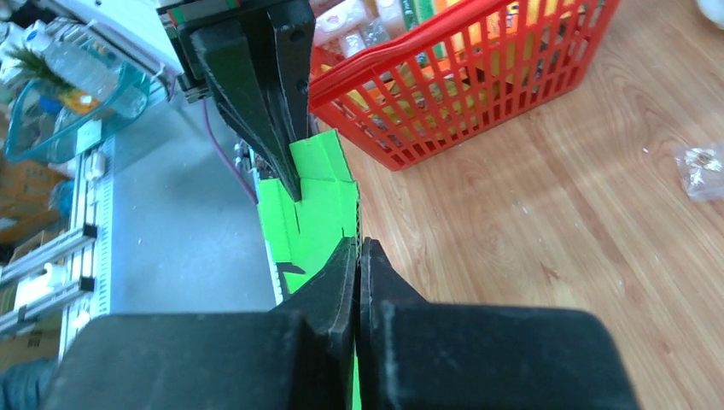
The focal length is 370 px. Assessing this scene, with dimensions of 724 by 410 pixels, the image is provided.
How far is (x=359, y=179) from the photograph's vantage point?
0.523 meters

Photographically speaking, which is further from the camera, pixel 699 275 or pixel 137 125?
pixel 137 125

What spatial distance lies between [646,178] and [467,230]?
0.191 meters

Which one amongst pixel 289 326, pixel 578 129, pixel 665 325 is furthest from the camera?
pixel 578 129

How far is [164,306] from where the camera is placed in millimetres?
593

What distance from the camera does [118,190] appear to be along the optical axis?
74.5 centimetres

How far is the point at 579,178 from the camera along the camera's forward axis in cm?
40.7

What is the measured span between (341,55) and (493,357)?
0.453m

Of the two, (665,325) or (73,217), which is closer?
(665,325)

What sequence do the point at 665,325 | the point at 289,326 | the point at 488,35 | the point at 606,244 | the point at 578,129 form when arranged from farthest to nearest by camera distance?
1. the point at 578,129
2. the point at 606,244
3. the point at 665,325
4. the point at 488,35
5. the point at 289,326

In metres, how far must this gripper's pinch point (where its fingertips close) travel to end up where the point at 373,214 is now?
0.348

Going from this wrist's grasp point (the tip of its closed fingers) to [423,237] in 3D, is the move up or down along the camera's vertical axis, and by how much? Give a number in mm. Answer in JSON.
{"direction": "down", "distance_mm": 25}

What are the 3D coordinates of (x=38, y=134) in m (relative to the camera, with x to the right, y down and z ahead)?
(-0.746, -0.160, 0.846)

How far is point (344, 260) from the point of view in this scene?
0.113 meters

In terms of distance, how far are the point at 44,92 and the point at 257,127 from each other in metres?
0.939

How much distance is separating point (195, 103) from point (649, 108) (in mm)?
736

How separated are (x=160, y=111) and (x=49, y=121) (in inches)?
12.26

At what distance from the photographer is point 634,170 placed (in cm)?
38.7

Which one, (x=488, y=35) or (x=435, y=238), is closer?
(x=488, y=35)

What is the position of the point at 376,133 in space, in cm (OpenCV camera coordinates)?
(1.9, -7.3, 38.9)

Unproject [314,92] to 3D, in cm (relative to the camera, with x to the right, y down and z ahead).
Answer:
(-3.4, -8.7, 28.7)

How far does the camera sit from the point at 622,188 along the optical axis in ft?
1.269

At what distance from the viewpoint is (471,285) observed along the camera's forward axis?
1.367 ft

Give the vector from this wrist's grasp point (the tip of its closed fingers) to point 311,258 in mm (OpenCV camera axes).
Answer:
(-27, 21, 110)

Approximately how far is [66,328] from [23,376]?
0.191m

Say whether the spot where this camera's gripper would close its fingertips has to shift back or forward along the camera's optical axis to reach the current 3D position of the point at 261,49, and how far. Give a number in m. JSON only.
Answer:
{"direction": "forward", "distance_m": 0.033}

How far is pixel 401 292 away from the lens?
0.291 ft
